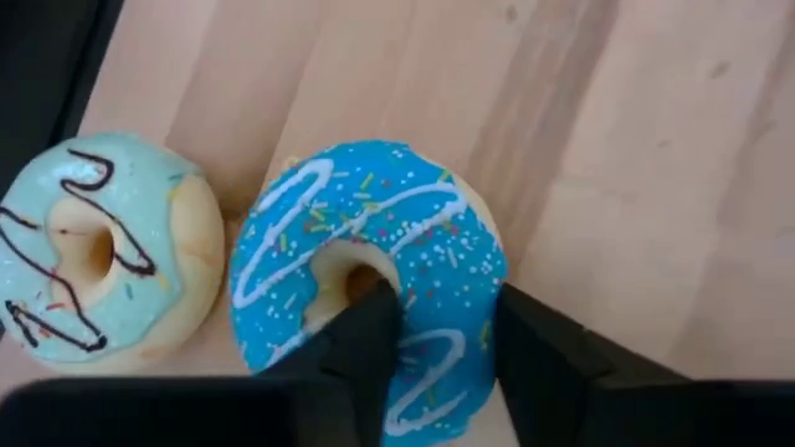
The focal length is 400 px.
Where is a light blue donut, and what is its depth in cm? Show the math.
Position in the image: (106, 169)
Edge pixels: (99, 135), (99, 356)
Apparent size = 356 - 135 = 221 px
True size ≈ 6.9 cm
Distance from the camera = focal length × true size / apparent size = 400 × 6.9 / 221 = 12.5 cm
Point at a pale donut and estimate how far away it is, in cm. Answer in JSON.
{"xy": [144, 308], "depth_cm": 11.9}
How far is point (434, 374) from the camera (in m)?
0.091
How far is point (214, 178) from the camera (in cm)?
14.6
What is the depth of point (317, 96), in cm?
13.8
